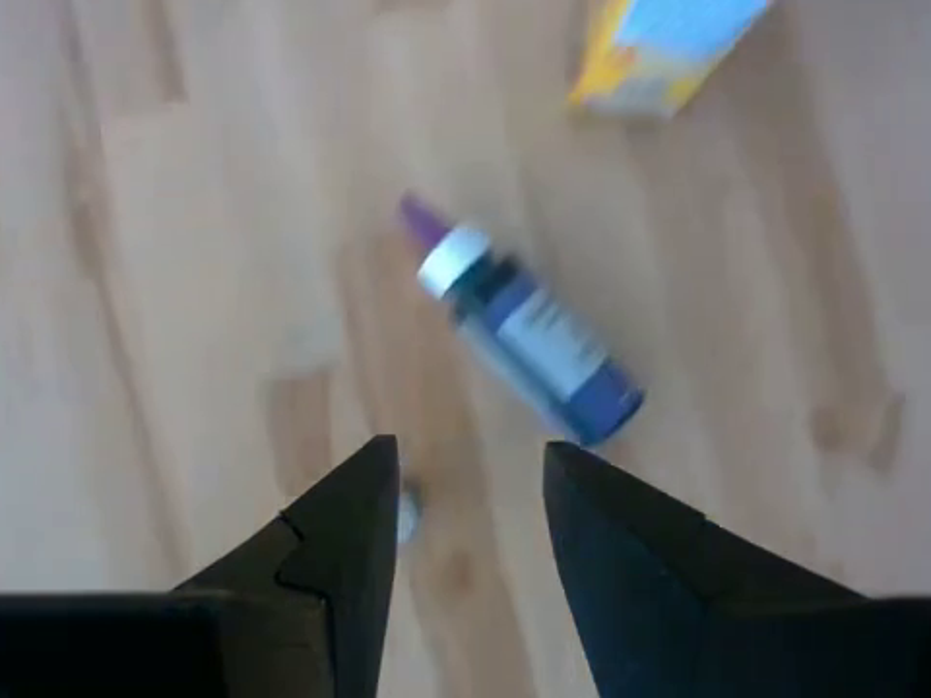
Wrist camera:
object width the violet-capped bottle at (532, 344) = 3.3 cm
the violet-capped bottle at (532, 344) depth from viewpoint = 23.1 cm
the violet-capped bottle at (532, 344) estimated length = 11.9 cm
